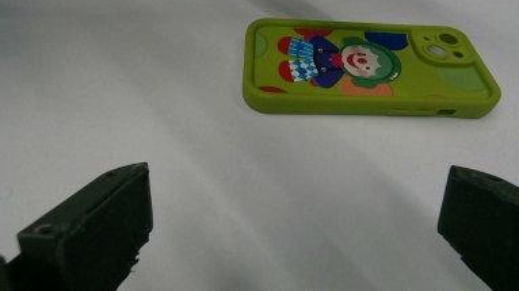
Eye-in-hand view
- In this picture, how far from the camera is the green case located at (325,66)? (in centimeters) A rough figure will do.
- The camera is 18 centimeters from the green case located at (325,66).
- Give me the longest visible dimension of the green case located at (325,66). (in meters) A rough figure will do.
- around 0.15 meters
